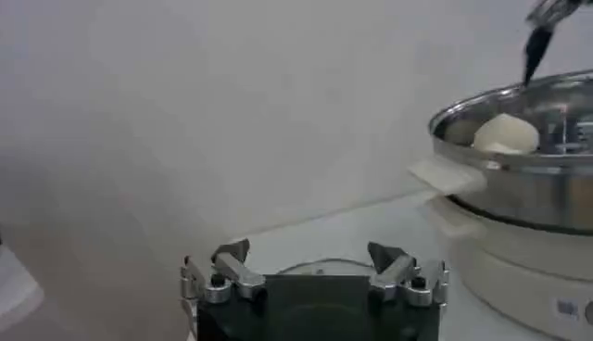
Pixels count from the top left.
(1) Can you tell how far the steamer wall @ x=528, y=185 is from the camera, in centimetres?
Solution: 26.8 centimetres.
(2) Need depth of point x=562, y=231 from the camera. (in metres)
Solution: 0.266 metres.
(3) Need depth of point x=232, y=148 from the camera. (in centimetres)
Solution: 67.8 centimetres.
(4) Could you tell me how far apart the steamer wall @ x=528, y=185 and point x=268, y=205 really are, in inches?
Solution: 21.0 inches.
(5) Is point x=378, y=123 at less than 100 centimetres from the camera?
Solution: Yes.
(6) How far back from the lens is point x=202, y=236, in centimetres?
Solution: 77.0 centimetres.
